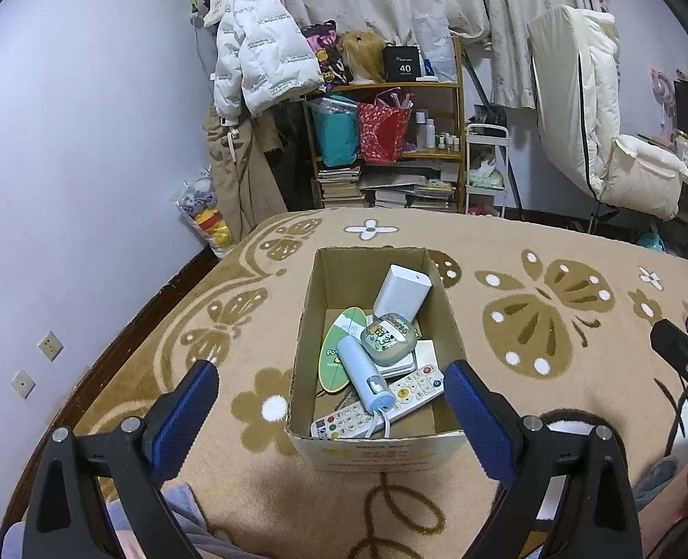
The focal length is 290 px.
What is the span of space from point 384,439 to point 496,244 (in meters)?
0.492

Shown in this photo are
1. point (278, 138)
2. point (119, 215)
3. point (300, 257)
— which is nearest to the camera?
point (300, 257)

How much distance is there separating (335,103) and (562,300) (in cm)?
108.0

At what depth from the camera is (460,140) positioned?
42.03 inches

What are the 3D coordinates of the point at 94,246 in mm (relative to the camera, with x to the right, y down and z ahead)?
(-953, -129, 796)

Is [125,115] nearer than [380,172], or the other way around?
[125,115]

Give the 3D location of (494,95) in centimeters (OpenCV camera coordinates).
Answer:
(71.4, -86.0, 101.6)

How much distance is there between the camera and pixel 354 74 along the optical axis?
1.049 m

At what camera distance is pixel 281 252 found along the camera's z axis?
60.2 cm

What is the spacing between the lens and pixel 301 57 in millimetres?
778

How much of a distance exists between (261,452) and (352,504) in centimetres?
11.2

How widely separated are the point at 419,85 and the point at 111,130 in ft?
4.149

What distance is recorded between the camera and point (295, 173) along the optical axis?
53.29 inches

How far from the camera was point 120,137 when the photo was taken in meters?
0.812

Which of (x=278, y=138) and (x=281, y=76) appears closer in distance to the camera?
(x=281, y=76)

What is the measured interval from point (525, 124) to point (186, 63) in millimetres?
1743

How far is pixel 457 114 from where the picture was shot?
1.054m

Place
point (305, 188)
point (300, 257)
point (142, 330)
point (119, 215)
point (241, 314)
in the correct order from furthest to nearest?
point (305, 188) → point (142, 330) → point (119, 215) → point (300, 257) → point (241, 314)

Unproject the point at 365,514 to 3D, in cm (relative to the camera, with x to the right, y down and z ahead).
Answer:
(2.4, 22.2, 20.7)

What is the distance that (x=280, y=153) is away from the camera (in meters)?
1.269

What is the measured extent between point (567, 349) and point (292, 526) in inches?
16.29

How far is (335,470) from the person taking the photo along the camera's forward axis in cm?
24.3

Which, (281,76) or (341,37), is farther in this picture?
(341,37)
